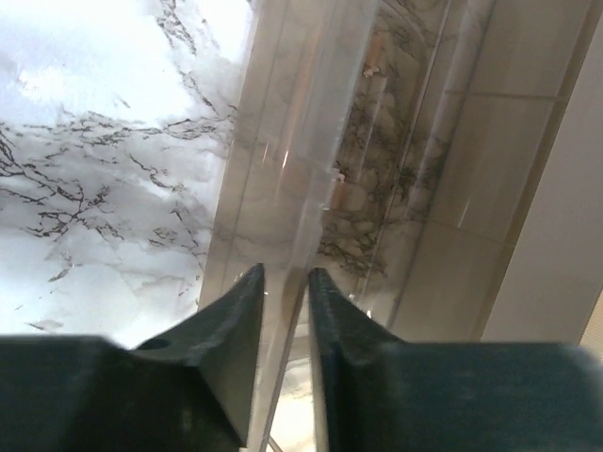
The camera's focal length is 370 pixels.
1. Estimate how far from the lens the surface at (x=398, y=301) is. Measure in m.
About 0.384 m
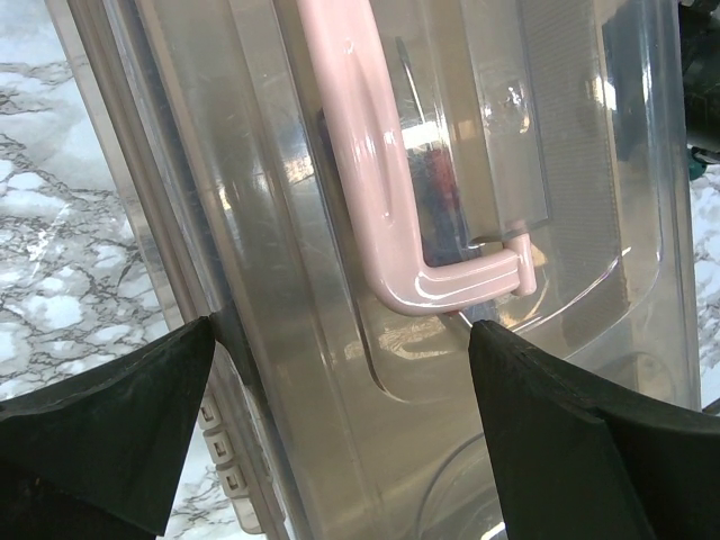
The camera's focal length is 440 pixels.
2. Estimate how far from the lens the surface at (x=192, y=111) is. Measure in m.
About 0.126 m
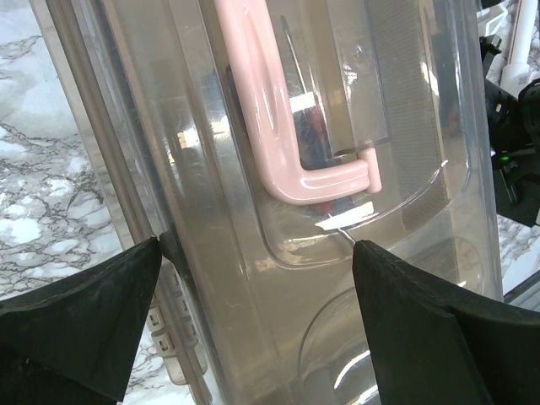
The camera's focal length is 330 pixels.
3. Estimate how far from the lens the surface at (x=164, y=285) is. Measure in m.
About 0.152 m
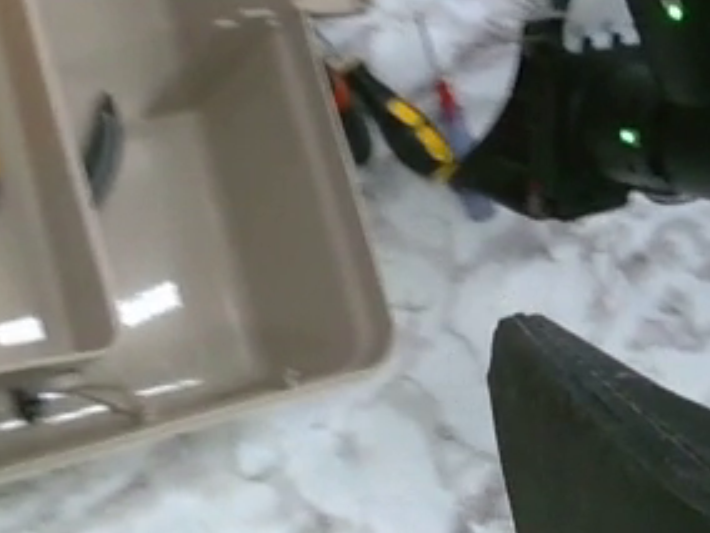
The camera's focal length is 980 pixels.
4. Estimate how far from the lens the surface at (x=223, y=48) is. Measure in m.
About 0.441 m
